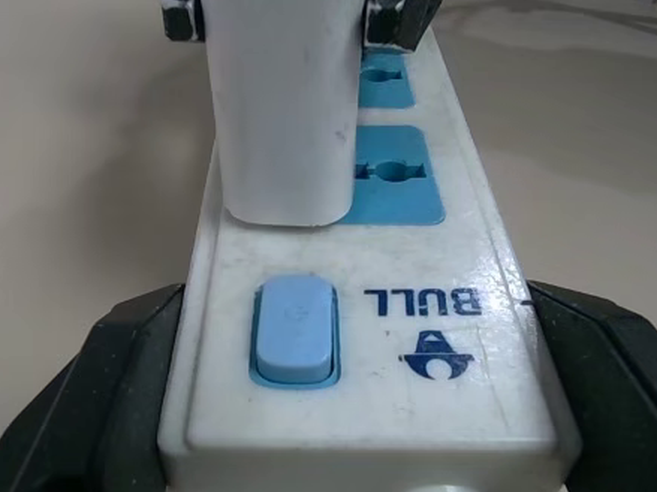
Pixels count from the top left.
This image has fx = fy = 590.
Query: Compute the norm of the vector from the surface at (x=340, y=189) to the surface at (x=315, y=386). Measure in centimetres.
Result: 3.5 centimetres
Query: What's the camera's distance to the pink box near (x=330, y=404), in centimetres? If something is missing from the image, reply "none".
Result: none
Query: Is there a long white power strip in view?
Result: yes
